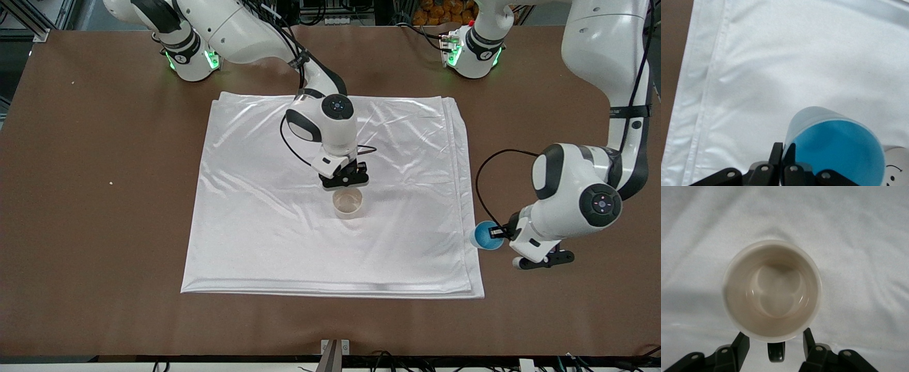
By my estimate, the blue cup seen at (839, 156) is 202 mm from the camera.
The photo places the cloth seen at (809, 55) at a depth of 294 mm.
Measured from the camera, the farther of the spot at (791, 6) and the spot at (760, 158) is the spot at (760, 158).
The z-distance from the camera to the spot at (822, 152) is 214 mm.
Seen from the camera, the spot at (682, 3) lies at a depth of 273 mm.
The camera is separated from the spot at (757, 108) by 315 mm.
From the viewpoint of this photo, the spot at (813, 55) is 295 mm away.
